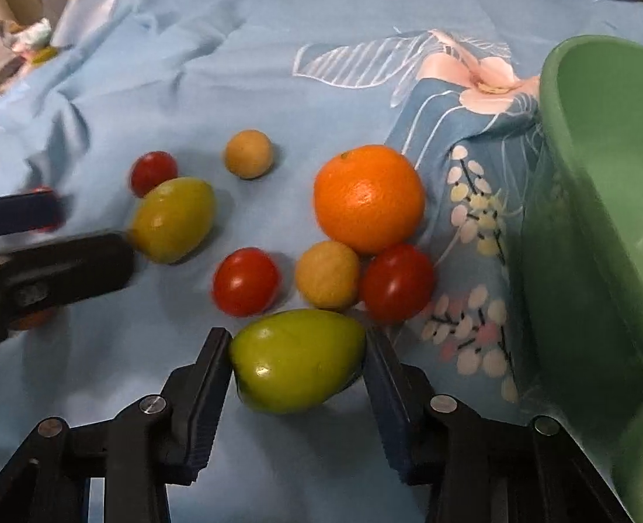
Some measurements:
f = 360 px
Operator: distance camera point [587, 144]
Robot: Roughly 5.5 inches.
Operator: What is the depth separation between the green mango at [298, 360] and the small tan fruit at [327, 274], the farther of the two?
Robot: Roughly 0.8 inches.
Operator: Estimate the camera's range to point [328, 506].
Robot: Roughly 3.9 inches.
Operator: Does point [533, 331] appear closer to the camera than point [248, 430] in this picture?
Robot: Yes.
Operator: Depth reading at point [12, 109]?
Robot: Roughly 11.3 inches.
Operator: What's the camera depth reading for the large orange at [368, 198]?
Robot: Roughly 5.0 inches.
